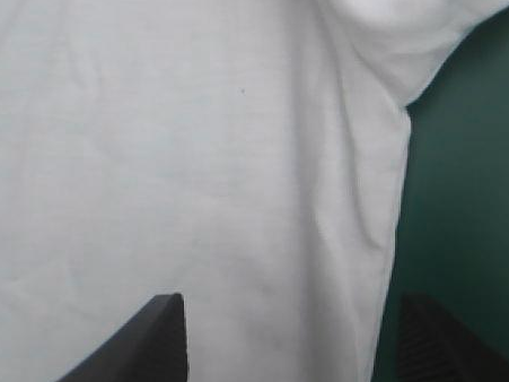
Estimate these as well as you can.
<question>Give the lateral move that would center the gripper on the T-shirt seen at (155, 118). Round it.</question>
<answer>Maybe 2in to the left.</answer>
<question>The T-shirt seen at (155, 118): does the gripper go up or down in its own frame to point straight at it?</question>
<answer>Go up.</answer>
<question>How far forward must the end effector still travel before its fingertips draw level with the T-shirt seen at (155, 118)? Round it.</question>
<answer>The T-shirt seen at (155, 118): 3in.</answer>
